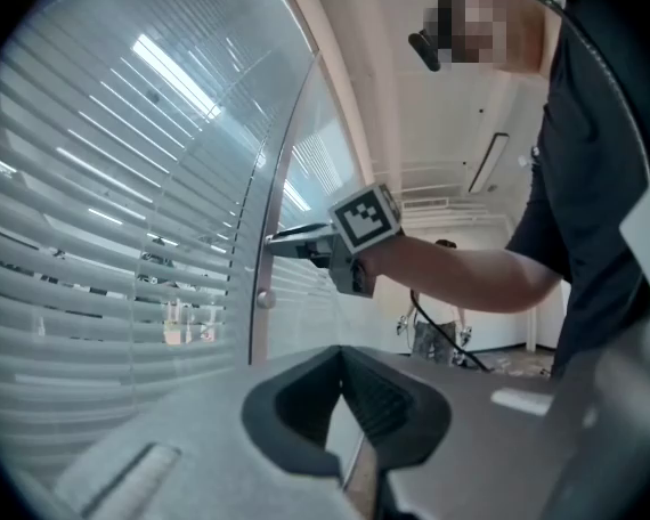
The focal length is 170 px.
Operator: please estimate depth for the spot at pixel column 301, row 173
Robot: 46.9 cm
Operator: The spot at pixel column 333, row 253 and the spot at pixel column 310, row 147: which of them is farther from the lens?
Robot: the spot at pixel column 310, row 147
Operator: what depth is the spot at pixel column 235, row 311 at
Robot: 23.1 cm
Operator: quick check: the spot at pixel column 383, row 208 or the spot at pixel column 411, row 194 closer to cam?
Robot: the spot at pixel column 383, row 208
